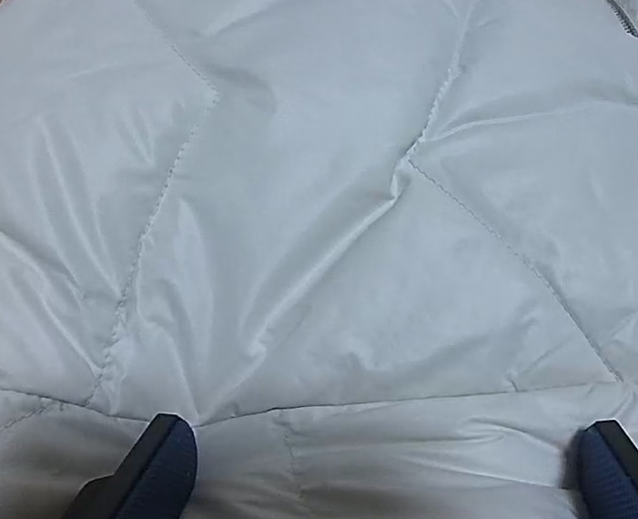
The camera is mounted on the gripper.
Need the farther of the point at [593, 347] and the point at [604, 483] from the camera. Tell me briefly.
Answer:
The point at [593, 347] is more distant.
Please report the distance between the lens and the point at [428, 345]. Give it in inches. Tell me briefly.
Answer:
Somewhere near 4.4 inches.
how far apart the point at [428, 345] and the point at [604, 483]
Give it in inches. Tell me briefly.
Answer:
Somewhere around 1.8 inches.
